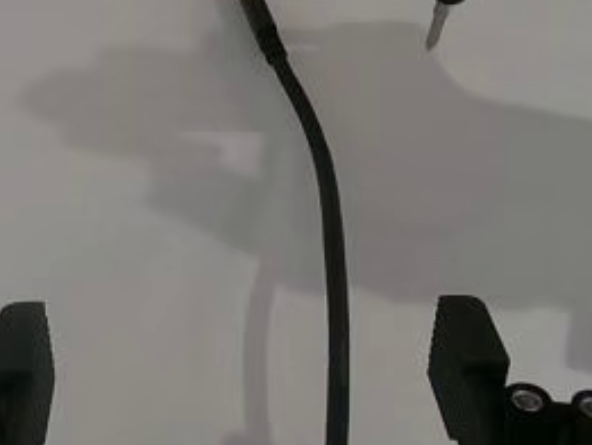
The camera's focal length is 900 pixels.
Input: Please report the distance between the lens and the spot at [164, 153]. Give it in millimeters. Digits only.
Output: 246
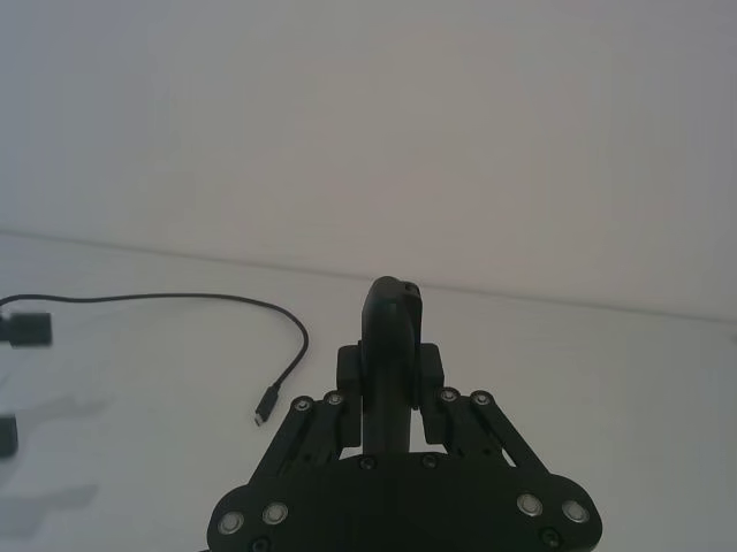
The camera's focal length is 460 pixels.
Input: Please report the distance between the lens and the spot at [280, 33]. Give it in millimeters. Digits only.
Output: 399
